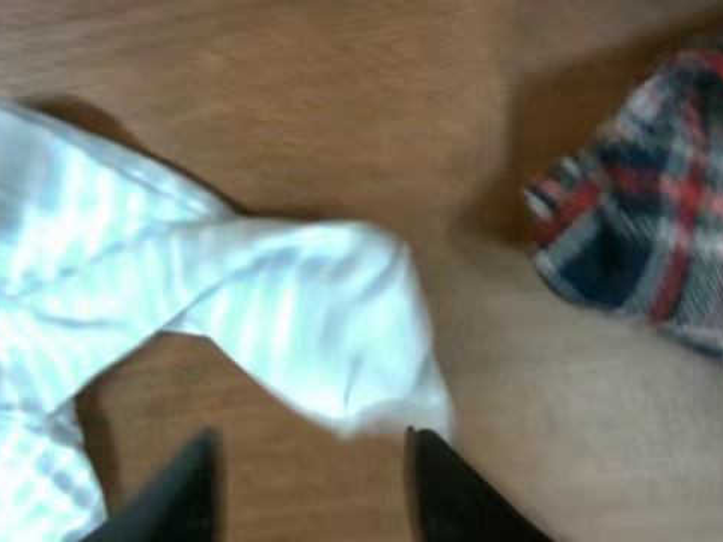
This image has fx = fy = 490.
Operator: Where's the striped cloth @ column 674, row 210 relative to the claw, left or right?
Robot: Right
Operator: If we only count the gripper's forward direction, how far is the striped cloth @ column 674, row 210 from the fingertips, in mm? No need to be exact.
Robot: 54 mm
